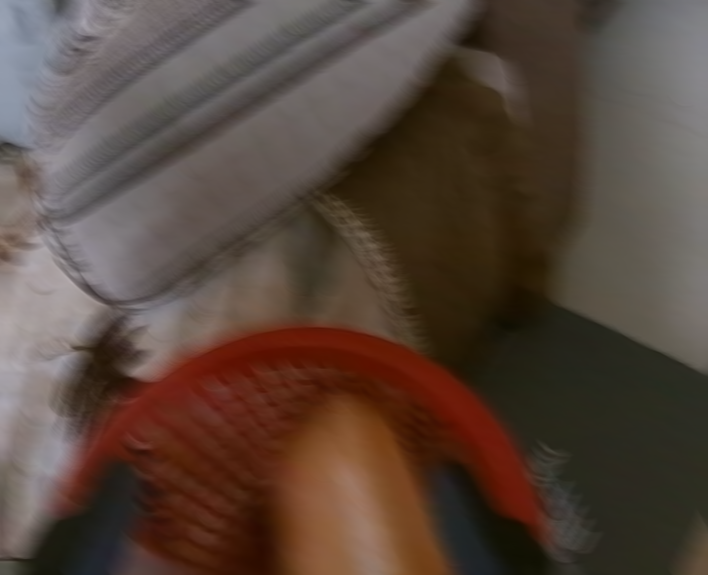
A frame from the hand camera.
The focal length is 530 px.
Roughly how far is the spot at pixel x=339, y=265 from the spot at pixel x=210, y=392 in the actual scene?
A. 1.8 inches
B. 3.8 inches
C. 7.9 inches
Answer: B
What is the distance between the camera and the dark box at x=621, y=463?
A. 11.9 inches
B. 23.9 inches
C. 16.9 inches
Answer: A
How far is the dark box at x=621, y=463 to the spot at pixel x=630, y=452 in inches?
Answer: 0.4 inches.
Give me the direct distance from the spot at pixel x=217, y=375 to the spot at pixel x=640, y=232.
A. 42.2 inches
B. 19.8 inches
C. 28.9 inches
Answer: C
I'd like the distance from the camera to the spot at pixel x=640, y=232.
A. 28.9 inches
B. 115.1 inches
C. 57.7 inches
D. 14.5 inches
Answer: A
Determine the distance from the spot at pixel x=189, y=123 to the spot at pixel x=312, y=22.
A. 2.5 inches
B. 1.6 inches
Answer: A
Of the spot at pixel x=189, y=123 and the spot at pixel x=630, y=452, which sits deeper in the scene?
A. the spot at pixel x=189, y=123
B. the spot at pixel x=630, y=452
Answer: B
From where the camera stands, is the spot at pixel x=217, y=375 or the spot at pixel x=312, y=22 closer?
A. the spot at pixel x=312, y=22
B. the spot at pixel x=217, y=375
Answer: A
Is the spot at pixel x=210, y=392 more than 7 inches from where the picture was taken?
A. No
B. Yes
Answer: B
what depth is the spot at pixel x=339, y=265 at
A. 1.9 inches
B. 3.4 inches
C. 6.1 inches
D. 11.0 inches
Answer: D
